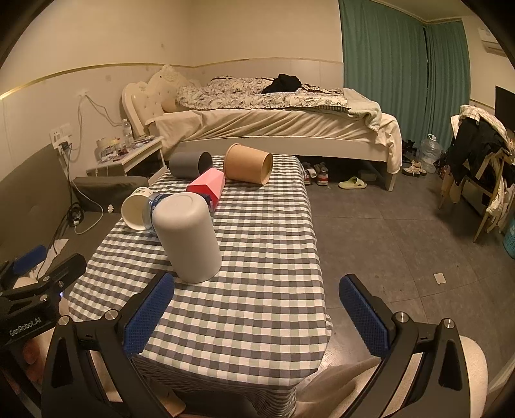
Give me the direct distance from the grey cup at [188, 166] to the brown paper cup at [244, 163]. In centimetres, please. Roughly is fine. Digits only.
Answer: 14
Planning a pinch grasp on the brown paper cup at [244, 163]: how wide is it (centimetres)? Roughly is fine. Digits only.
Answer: 7
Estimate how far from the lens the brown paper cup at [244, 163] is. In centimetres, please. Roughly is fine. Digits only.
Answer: 40
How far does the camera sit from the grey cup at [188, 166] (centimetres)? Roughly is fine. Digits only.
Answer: 45
